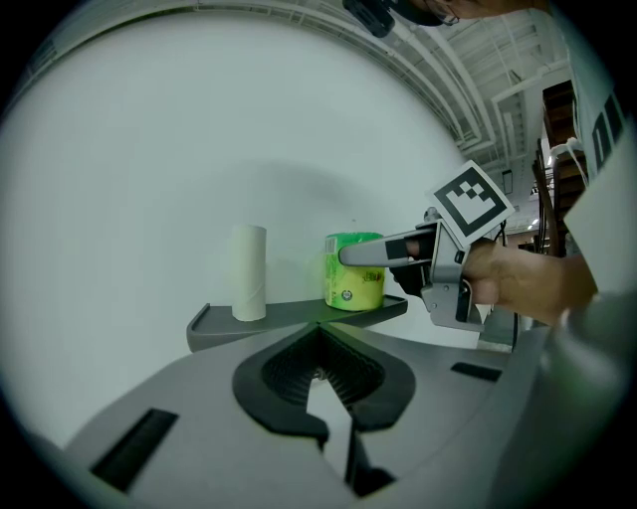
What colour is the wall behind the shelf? White
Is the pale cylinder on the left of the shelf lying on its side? No, it's standing upright.
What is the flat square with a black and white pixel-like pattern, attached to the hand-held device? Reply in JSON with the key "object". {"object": "fiducial marker"}
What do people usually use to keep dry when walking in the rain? An umbrella or raincoat
farther from camera: pixel (435,297) or pixel (405,376)? pixel (435,297)
